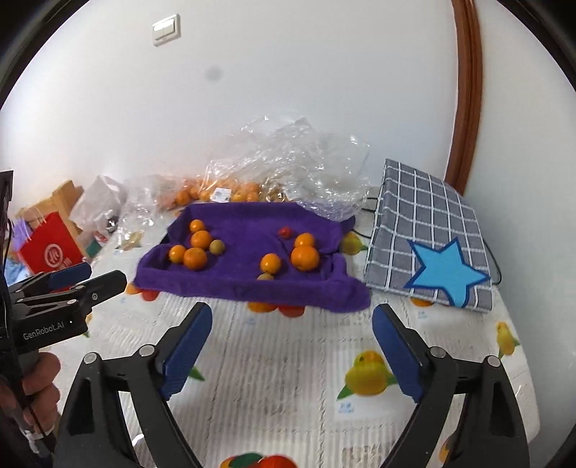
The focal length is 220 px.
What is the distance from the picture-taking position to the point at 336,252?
35.2cm

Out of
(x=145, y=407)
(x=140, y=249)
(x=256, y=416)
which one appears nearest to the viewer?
(x=145, y=407)

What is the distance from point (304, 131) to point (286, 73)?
0.537 feet

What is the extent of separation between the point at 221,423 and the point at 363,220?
0.436 meters

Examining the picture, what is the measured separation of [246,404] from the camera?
0.202m

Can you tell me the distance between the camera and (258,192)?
0.525m

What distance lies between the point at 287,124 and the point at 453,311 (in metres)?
0.545

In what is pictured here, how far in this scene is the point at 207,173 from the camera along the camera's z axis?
1.760ft

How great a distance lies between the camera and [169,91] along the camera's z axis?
1.445 feet

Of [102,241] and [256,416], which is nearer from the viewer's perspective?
[256,416]

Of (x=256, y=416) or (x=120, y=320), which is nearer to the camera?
(x=256, y=416)

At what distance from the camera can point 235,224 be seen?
460 millimetres

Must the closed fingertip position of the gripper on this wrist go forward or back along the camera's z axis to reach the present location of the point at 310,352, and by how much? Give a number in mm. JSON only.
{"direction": "forward", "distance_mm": 125}

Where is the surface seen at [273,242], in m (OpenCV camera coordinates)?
(-0.035, -0.006, 0.406)

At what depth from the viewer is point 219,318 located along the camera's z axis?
0.978 feet

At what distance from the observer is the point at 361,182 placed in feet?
1.332

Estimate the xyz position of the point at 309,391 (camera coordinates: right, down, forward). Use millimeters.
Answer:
(19, 166, 214)

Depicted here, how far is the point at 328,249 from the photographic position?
14.19 inches

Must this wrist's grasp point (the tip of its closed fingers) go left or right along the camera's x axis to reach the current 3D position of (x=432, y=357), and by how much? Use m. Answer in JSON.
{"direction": "right", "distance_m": 0.053}

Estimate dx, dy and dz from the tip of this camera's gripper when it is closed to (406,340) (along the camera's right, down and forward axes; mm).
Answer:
(46, 2, -53)

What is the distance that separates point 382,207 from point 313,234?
0.149m

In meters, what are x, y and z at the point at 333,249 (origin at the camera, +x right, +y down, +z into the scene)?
(0.067, 0.007, 0.354)

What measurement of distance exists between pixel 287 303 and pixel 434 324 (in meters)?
0.223

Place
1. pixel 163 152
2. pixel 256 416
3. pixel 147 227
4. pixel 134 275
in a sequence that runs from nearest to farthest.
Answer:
pixel 256 416 < pixel 134 275 < pixel 147 227 < pixel 163 152

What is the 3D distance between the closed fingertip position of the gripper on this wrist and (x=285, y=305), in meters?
0.189

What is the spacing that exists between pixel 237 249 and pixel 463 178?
639 mm
